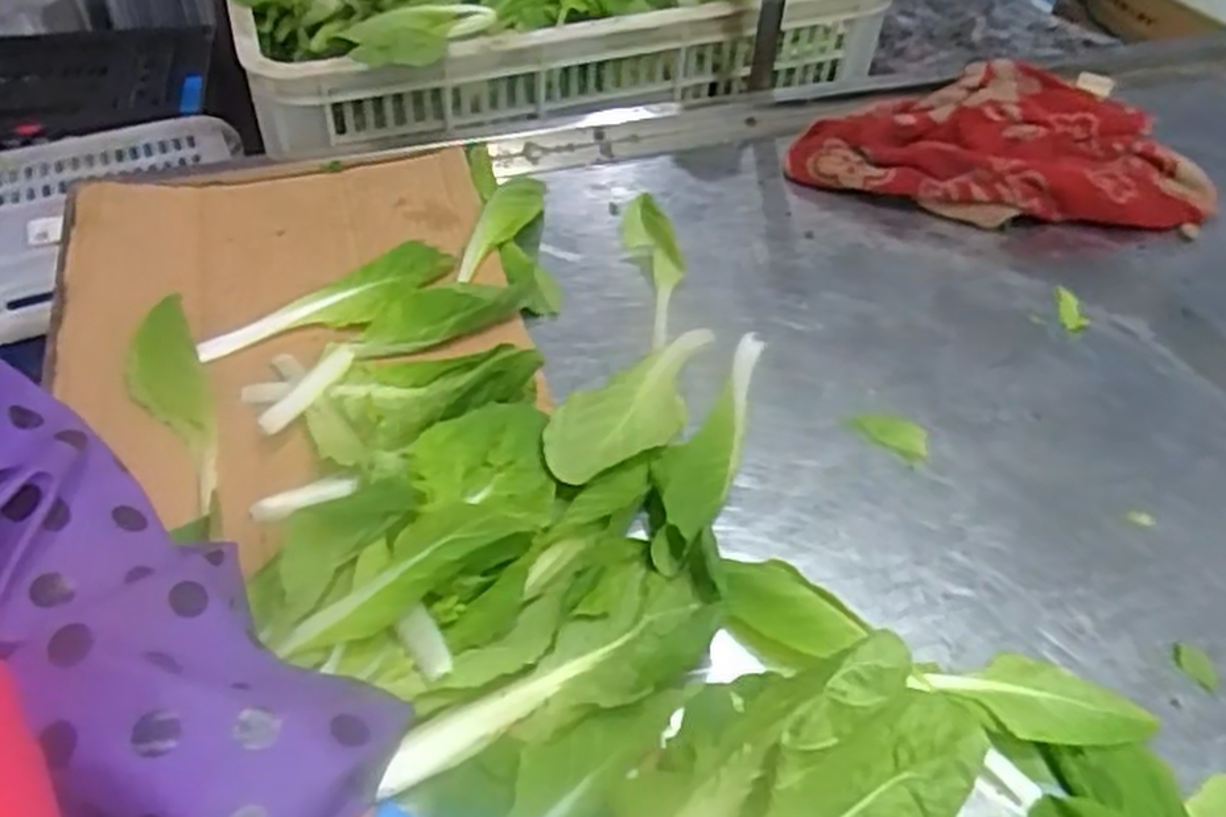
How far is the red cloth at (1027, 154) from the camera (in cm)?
80.2
